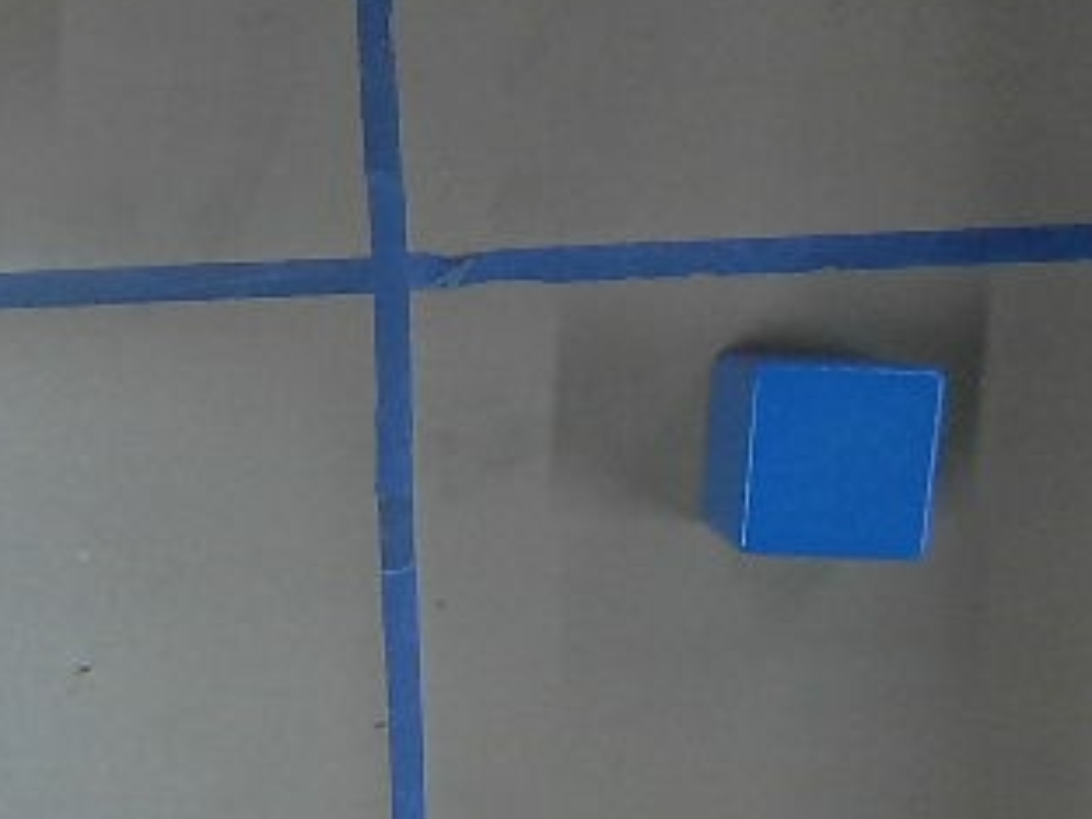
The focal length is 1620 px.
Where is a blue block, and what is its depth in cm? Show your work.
Position in the image: (820, 446)
Endpoints: (709, 448), (936, 469)
Size in the image = √((936 − 709)² + (469 − 448)²) = 228 px
Physical size ≈ 6.0 cm
Distance = focal length × physical size ÷ size in the image = 1620 × 6.0 ÷ 228 = 42.6 cm
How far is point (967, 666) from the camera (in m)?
0.478
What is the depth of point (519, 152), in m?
0.445
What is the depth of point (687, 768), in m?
0.484
